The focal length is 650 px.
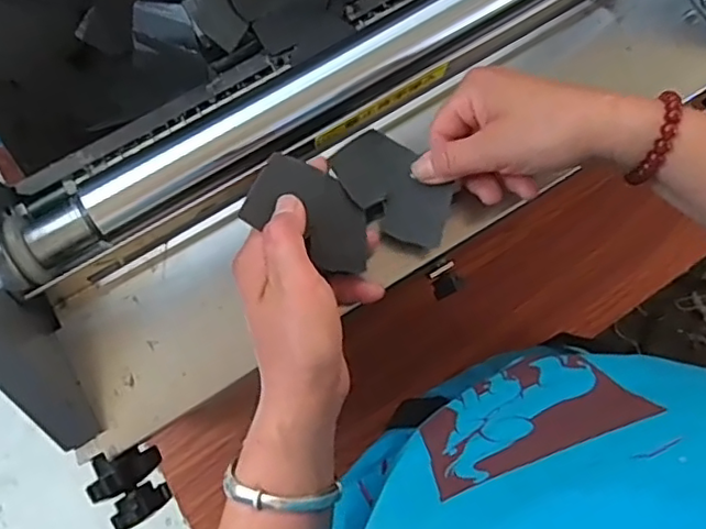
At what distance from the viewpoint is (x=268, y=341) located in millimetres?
332

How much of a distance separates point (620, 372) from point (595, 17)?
0.26 meters

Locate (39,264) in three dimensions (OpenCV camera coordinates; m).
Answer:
(-0.185, -0.002, 0.381)

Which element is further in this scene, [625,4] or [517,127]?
[625,4]

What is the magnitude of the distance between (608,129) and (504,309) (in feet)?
1.05

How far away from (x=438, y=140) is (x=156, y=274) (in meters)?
0.20

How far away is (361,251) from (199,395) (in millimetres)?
135

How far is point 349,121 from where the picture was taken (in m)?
0.41

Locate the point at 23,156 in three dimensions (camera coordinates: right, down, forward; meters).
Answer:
(-0.253, -0.084, 0.487)

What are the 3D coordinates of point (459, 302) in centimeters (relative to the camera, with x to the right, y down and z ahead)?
(10.5, 3.4, 64.9)

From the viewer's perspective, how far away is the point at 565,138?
0.34m

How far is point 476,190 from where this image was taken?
40.1 centimetres

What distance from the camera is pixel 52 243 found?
1.275 feet

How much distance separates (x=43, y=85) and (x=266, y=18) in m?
0.19

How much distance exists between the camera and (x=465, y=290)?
64.4cm

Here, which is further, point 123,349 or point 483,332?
point 483,332

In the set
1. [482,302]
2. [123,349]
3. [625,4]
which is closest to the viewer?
[123,349]

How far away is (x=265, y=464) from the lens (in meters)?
0.33

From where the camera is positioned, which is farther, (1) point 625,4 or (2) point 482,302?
(2) point 482,302

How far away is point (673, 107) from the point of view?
1.099 feet

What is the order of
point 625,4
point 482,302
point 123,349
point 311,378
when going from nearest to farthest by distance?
point 311,378 < point 123,349 < point 625,4 < point 482,302

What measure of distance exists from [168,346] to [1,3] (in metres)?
0.30

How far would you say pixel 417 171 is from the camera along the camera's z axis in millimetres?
399
